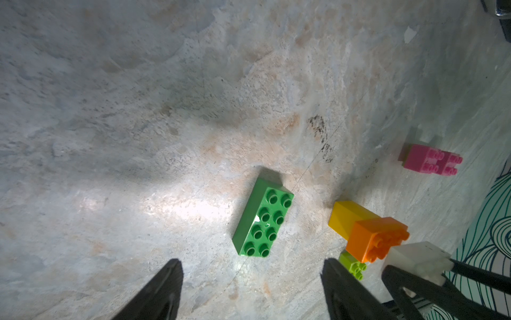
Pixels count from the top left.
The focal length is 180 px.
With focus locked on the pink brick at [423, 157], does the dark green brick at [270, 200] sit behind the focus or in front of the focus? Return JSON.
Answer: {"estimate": "in front of the focus"}
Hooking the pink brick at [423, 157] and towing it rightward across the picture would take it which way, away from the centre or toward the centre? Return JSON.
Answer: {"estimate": "away from the centre"}
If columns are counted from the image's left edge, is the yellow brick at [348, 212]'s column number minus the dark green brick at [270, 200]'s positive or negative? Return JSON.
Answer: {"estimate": "positive"}
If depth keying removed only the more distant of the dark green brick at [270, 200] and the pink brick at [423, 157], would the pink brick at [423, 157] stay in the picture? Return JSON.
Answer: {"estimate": "no"}
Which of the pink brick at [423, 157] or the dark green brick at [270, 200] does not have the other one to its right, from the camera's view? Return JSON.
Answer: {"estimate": "the pink brick"}
